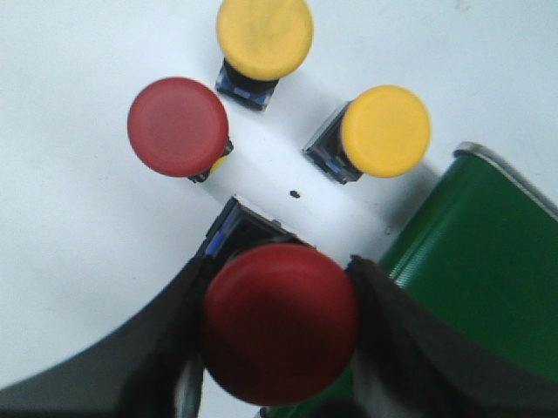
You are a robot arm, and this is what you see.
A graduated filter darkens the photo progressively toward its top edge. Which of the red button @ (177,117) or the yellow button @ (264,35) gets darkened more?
The yellow button
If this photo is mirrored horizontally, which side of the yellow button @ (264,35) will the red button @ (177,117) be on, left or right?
Right
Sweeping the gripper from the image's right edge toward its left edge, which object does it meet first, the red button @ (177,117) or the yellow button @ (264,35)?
The yellow button
